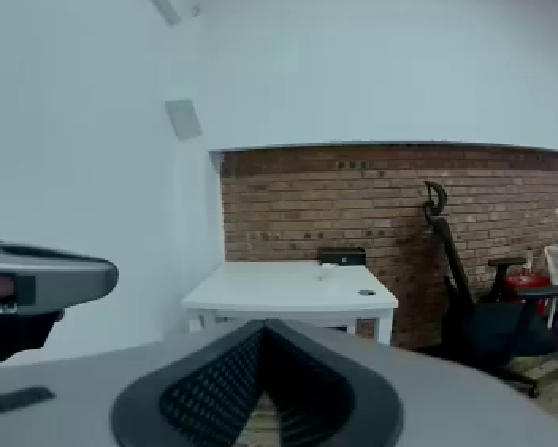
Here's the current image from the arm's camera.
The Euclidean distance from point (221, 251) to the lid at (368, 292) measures 86.2 centimetres.
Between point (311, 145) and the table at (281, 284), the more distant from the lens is point (311, 145).
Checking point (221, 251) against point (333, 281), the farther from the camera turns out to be point (221, 251).
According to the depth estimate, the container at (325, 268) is 104.2 centimetres from the camera.
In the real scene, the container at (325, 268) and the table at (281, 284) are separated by 20.9 centimetres, point to point.
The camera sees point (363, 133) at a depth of 119.5 centimetres.
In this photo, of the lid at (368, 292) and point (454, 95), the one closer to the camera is the lid at (368, 292).
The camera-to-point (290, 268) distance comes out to 127.6 centimetres.
